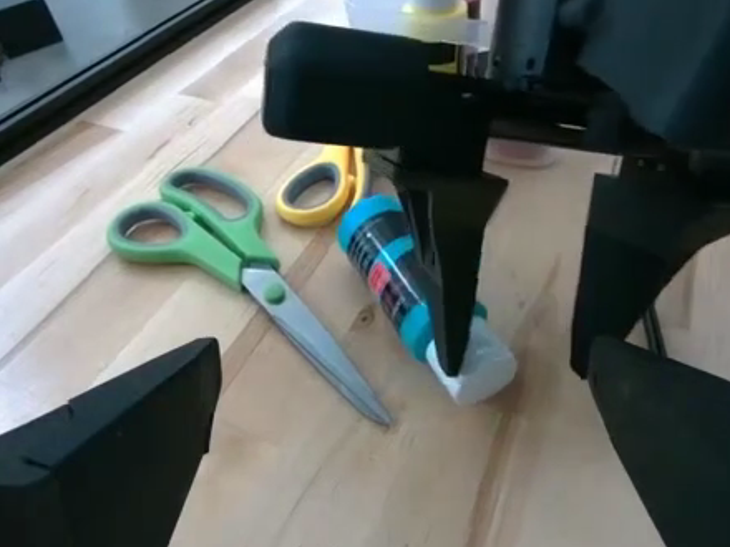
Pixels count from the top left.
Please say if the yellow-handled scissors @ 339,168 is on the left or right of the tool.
It's left for the yellow-handled scissors @ 339,168.

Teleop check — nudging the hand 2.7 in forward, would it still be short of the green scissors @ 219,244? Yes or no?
yes

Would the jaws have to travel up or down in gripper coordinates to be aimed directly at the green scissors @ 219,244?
Shift down.

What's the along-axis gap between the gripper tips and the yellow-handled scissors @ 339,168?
Still 8.3 in.

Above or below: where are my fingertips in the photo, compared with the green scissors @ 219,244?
In the photo, the fingertips are below the green scissors @ 219,244.

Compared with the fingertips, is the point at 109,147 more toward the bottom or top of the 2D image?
The point at 109,147 is closer to the top edge than the fingertips.

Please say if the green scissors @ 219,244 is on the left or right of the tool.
It's left for the green scissors @ 219,244.

